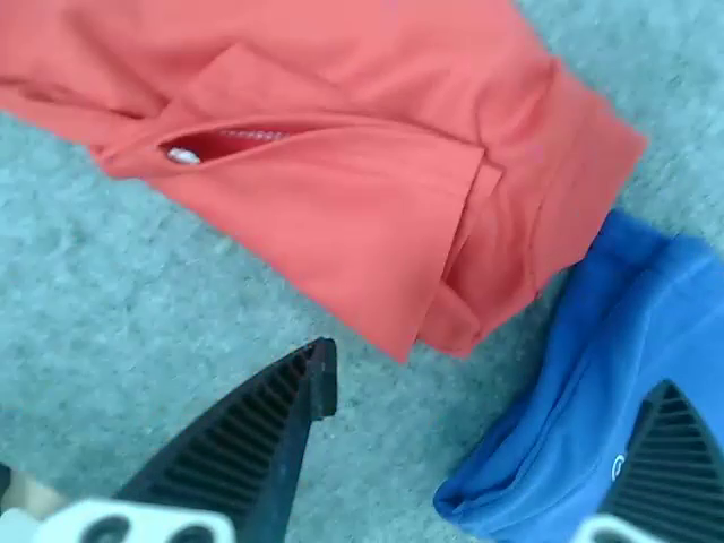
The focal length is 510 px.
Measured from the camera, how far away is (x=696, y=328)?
21.2cm

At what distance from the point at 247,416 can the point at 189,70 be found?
12.9cm

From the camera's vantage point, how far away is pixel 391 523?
0.802 ft

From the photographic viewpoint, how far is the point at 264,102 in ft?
0.59

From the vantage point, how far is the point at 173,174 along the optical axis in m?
0.18

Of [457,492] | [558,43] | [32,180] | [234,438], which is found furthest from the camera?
[457,492]

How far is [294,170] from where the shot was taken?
18.4 cm

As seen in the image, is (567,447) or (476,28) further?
(567,447)

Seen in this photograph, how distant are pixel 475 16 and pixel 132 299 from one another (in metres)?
0.16

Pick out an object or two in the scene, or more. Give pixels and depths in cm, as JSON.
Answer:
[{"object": "blue shirt", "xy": [588, 373], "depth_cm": 20.0}]

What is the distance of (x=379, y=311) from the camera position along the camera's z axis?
0.20 meters

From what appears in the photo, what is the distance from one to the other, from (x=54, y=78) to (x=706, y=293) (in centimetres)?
25.3

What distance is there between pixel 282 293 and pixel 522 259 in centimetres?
9.4

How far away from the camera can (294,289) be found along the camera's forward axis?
0.20 m

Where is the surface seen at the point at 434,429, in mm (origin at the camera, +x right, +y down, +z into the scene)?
(28, 72, 234)

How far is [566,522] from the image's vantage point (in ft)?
0.73

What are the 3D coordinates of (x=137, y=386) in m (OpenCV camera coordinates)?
(-0.094, 0.045, 0.203)

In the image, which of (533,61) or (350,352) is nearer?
(533,61)
